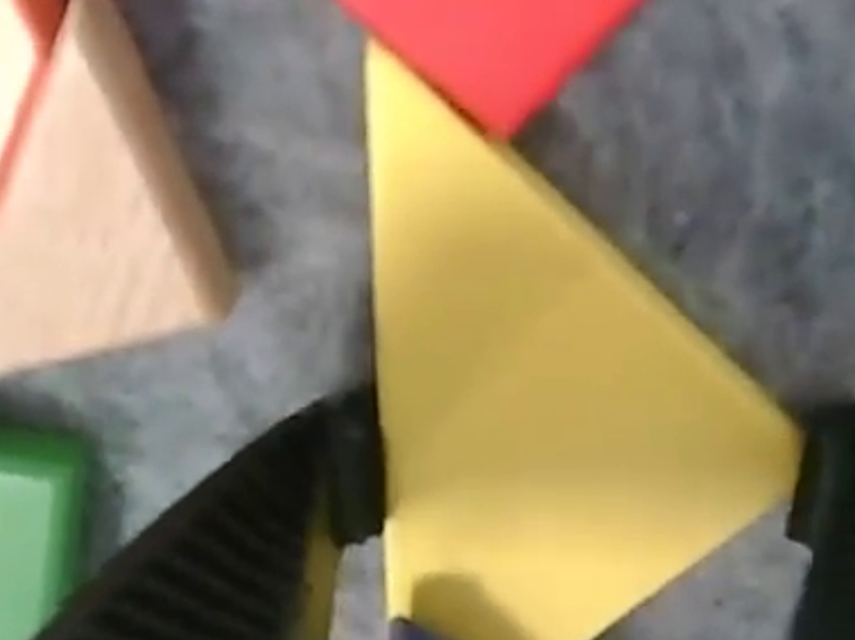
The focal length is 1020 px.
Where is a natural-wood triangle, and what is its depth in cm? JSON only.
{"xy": [78, 220], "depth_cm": 9.9}
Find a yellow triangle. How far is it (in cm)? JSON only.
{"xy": [532, 381], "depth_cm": 10.8}
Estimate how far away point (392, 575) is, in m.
0.120
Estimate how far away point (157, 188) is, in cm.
9.8
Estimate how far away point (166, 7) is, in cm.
9.9
